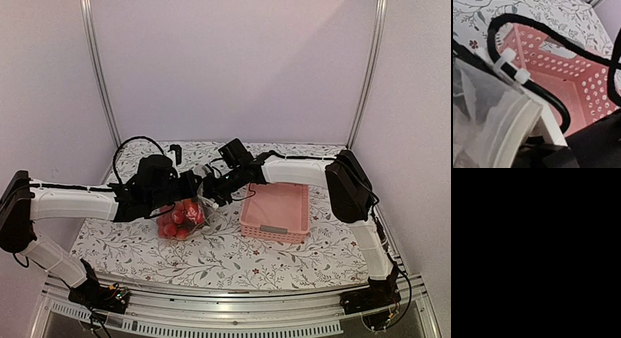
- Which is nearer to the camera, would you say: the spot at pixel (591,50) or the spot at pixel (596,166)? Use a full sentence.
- For the spot at pixel (591,50) versus the spot at pixel (596,166), closer to the camera is the spot at pixel (596,166).
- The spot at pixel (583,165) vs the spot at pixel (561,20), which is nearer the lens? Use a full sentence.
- In this photo, of the spot at pixel (583,165) and the spot at pixel (561,20), the one closer to the camera is the spot at pixel (583,165).
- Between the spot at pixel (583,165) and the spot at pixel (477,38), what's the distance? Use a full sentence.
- The actual distance between the spot at pixel (583,165) and the spot at pixel (477,38) is close to 312 mm.
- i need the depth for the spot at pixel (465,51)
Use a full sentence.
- The distance from the camera to the spot at pixel (465,51) is 132 mm.
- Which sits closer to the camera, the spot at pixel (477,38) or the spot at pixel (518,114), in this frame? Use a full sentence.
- Of the spot at pixel (477,38) and the spot at pixel (518,114), nearest the camera position is the spot at pixel (518,114).
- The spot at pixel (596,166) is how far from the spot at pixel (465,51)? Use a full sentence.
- Taking depth into account, the spot at pixel (465,51) and the spot at pixel (596,166) are 90 mm apart.
